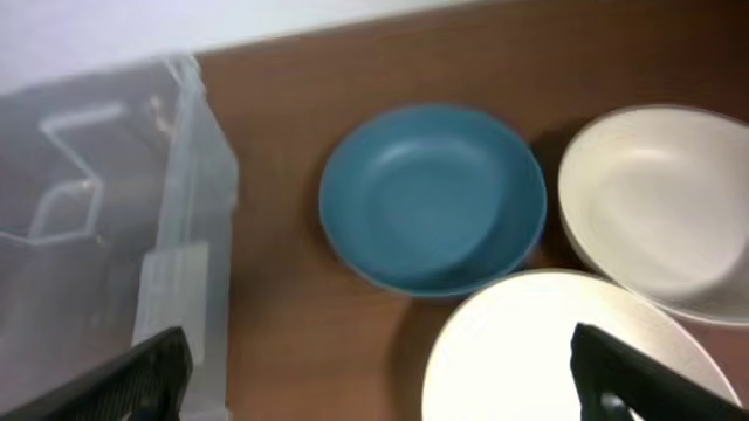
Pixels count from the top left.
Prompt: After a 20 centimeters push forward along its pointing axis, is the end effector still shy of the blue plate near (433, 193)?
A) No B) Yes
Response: B

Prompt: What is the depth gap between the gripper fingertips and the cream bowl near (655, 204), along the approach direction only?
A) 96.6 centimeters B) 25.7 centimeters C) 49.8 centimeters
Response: B

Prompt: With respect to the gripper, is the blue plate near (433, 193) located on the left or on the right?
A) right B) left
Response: A

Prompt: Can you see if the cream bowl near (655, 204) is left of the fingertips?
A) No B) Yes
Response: A

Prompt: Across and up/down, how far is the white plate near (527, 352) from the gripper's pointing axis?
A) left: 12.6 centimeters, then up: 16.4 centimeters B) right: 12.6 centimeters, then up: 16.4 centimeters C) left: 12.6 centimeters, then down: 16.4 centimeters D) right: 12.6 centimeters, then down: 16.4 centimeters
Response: D

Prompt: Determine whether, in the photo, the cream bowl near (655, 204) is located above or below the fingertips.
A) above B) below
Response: A

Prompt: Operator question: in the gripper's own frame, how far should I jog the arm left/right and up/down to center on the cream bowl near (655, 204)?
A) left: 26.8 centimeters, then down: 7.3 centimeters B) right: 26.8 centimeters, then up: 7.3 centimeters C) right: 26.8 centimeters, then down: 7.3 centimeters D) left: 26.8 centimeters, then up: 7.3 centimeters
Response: C

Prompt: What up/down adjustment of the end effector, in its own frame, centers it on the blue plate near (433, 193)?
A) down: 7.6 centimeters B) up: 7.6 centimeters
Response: A

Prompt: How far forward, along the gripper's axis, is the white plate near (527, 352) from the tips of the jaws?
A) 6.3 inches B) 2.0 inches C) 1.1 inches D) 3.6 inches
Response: A

